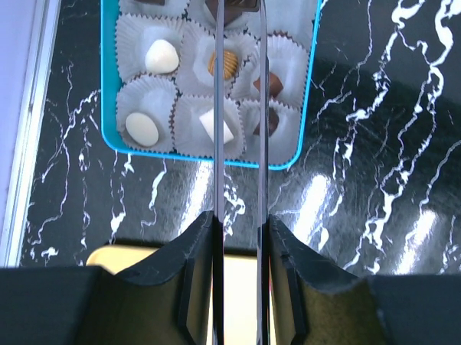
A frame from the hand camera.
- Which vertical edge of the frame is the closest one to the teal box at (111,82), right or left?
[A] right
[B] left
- [B]
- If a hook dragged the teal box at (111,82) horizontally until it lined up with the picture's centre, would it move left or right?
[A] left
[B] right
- [B]
